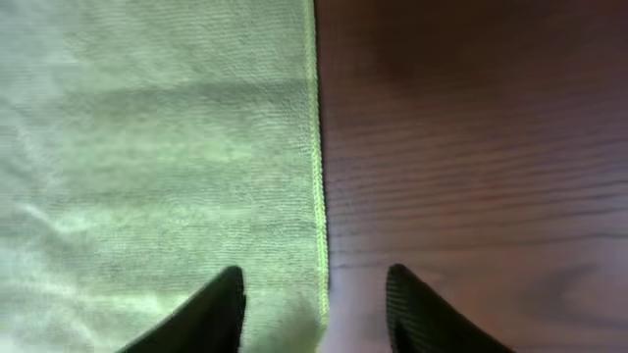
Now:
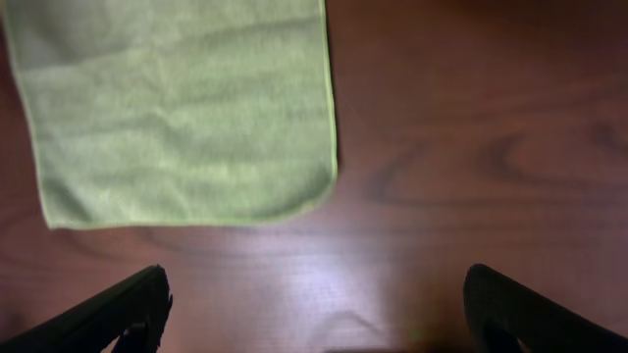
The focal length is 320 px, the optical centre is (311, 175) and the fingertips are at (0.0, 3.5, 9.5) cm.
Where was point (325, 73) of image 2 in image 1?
[313, 173]
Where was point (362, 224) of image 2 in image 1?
out of view
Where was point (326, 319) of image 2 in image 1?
out of view
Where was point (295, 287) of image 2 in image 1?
out of view
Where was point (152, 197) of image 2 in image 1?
[37, 331]
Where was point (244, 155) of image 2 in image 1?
[184, 281]
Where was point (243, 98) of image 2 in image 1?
[178, 200]
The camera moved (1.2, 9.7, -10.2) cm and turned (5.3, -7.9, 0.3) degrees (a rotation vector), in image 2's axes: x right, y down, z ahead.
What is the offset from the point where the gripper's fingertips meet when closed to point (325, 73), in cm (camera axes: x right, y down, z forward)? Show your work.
Same point in image 1: (313, 173)
Lens distortion: small
Corrected for the turn = (313, 173) rotated by (-5.3, 7.9, -0.3) degrees = (358, 203)
Shift in y = 203 - 73 = 130 px
Pixels from centre = 203 - 175 = 28 px
Depth = (focal length × move down - pixels from centre × move ahead) / shift = (320 × 9.7 - 28 × (-10.2)) / 130 = (3104 - (-285.6)) / 130 = 3389.6 / 130 = 26.1 cm
Right of the camera = (x - centre x) × depth / focal length = (325 - 311) × 26.1 / 320 = 1.1 cm
Down from the camera = (y - centre y) × depth / focal length = (73 - 175) × 26.1 / 320 = -8.3 cm
Offset = (right, down, depth) - fingertips = (1.1, -8.3, 26.1) - (0.0, 3.5, 9.5) = (1.1, -11.8, 16.6) cm
Between the fingers? no
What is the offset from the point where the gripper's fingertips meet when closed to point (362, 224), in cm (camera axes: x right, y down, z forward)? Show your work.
Same point in image 1: out of view, so can't triangulate
Estimated depth ≈ 28.0 cm
Right of the camera = (x - centre x) × depth / focal length = (362 - 311) × 28.0 / 320 = 4.5 cm
Down from the camera = (y - centre y) × depth / focal length = (224 - 175) × 28.0 / 320 = 4.3 cm
Offset = (right, down, depth) - fingertips = (4.5, 4.3, 28.0) - (0.0, 3.5, 9.5) = (4.5, 0.8, 18.5) cm
Between the fingers? no
